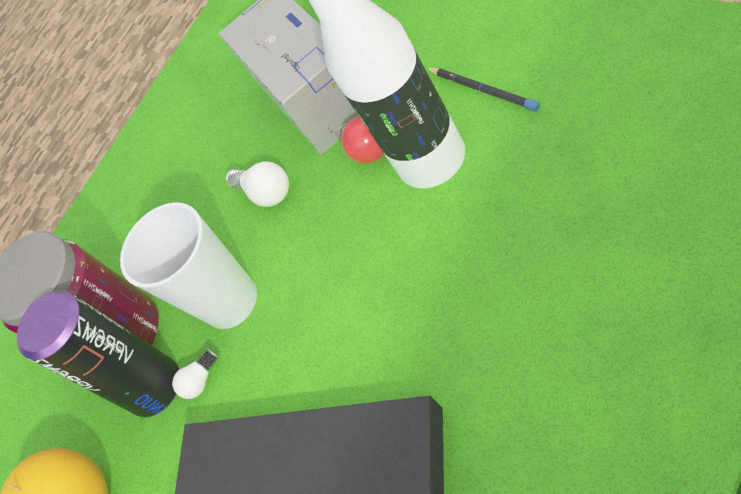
[request] the depth at the can near (96, 353) in cm?
[reply] 61.1 cm.
[request] At what distance from the camera does the pencil near (487, 89) appear in cm?
[reply] 70.9 cm.
[request] In this photo, does point (257, 201) lie less than 40 cm from the point the shot was taken from? (yes/no)
[reply] No.
[request] please estimate depth for the box near (291, 67)
(Unit: cm)
[reply] 71.5 cm.
[request] From where this photo was taken, how far away is the cup near (201, 278) in cm?
[reply] 63.6 cm.
[request] Depth reading at point (137, 126) in cm?
[reply] 87.9 cm.
